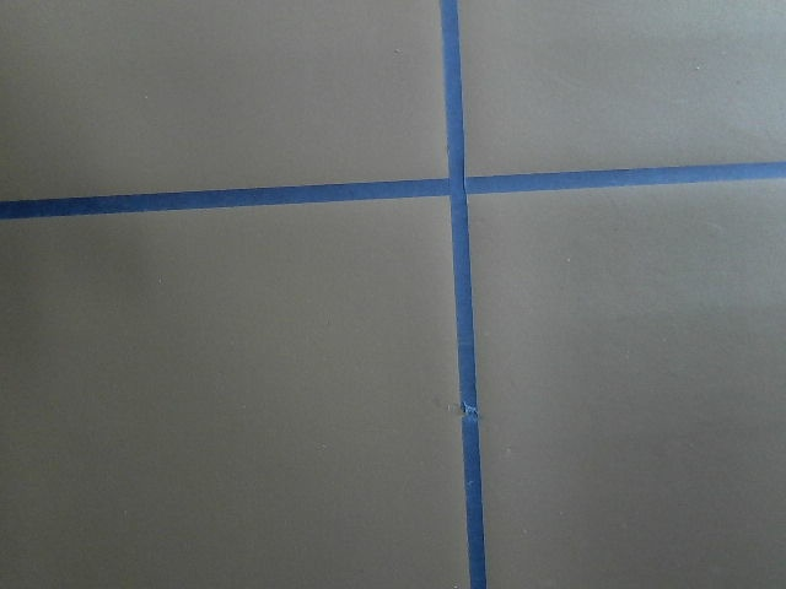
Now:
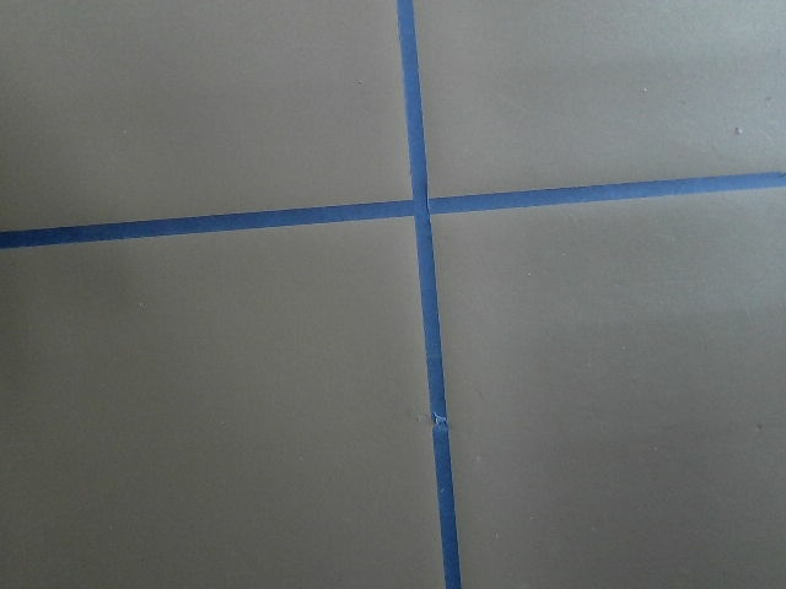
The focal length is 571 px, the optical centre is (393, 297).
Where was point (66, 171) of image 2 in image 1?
[82, 137]
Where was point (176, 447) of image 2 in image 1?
[194, 431]
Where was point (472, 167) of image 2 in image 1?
[512, 145]
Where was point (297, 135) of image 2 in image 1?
[329, 106]
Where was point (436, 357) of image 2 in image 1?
[468, 345]
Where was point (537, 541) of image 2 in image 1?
[566, 537]
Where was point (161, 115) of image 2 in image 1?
[184, 80]
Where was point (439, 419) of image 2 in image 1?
[469, 409]
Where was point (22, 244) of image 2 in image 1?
[35, 215]
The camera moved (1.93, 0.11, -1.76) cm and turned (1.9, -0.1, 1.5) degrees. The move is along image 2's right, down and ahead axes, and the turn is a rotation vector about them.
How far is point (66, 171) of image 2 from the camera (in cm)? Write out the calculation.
In image 1: (82, 137)
Lens distortion: small
With the camera's turn undone = (82, 137) rotated by (-1.9, 0.1, -1.5) degrees = (82, 165)
Disparity in x = 82 - 66 = 16 px
Pixels from centre = 82 - 393 = -311 px
Depth = (focal length × move right - pixels from centre × move ahead) / disparity = (571 × 1.93 - (-311) × (-1.76)) / 16 = (1102.03 - 547.36) / 16 = 554.67 / 16 = 34.7 cm
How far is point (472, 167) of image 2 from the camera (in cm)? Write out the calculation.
In image 1: (512, 145)
Lens distortion: small
With the camera's turn undone = (512, 145) rotated by (-1.9, 0.1, -1.5) degrees = (508, 162)
Disparity in x = 508 - 472 = 36 px
Pixels from centre = 508 - 393 = 115 px
Depth = (focal length × move right - pixels from centre × move ahead) / disparity = (571 × 1.93 - 115 × (-1.76)) / 36 = (1102.03 - (-202.4)) / 36 = 1304.43 / 36 = 36.2 cm
